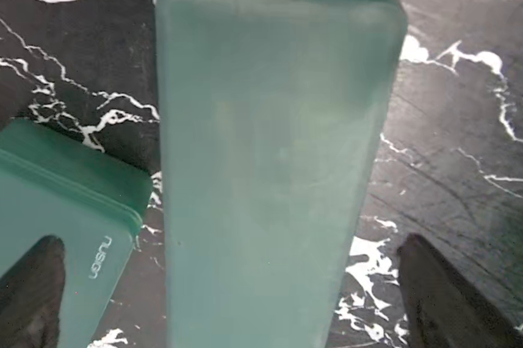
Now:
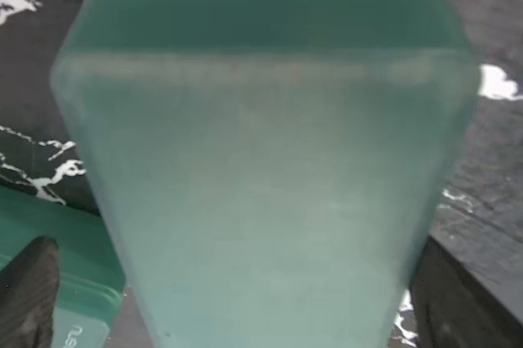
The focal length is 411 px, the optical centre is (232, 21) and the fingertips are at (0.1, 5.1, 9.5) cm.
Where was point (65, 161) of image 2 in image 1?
[109, 111]
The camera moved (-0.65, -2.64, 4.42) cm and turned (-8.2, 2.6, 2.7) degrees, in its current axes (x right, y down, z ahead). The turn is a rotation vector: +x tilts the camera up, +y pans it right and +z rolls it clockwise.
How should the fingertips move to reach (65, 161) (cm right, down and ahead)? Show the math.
Same point in image 1: (109, 111)
Lens distortion: small
Without the rotation = (109, 111) rotated by (8.2, -2.6, -2.7) degrees = (94, 58)
Parallax in y = 58 - 161 = -103 px
Pixels from centre = 58 - 21 = 37 px
Depth = (focal length × move down - pixels from centre × move ahead) / parallax = (411 × (-2.64) - 37 × 4.42) / (-103) = (-1085.04 - 163.54) / (-103) = -1248.58 / (-103) = 12.1 cm
Right of the camera ≈ -4.9 cm
Down from the camera ≈ 3.8 cm
Offset = (right, down, depth) - fingertips = (-4.9, 3.8, 12.1) - (0.1, 5.1, 9.5) = (-5.0, -1.3, 2.6) cm
If I closed now, would that point be between the fingertips? no
